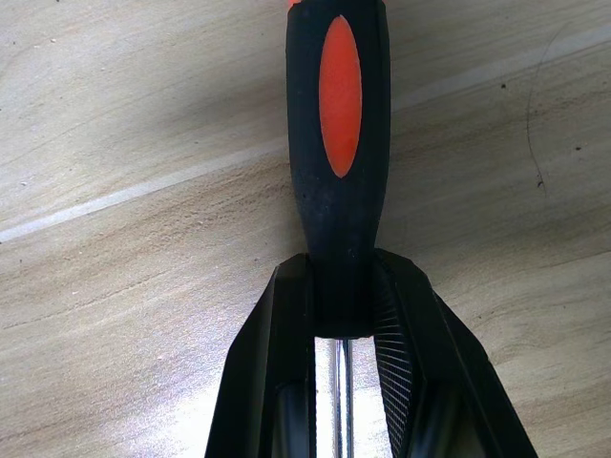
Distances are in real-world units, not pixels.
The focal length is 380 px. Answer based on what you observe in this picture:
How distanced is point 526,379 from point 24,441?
15.0cm

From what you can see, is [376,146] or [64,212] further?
[64,212]

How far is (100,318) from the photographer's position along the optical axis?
0.356 ft

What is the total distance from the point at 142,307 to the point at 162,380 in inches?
0.89

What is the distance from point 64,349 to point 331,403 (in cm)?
8.0

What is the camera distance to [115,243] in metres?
0.107

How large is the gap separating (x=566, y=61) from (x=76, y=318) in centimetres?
15.7

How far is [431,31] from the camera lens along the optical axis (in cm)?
10.1

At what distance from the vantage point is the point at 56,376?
11.0 centimetres

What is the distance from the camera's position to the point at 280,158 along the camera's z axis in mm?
103

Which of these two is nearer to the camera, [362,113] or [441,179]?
[362,113]

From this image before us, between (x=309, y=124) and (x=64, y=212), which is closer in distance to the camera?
(x=309, y=124)

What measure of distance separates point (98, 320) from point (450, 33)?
12.8 centimetres

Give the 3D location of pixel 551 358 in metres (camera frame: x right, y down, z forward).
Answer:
(0.072, 0.037, 0.107)

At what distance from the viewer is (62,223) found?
10.6 cm

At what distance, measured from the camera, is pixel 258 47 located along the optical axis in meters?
0.101

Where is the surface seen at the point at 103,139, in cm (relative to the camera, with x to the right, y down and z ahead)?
(-5.6, -2.6, 10.5)

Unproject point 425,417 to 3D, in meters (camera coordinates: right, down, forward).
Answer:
(0.020, 0.031, 0.062)

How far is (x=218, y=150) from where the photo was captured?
0.103 meters

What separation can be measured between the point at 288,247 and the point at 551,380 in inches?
3.37

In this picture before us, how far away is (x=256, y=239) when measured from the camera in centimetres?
10.4
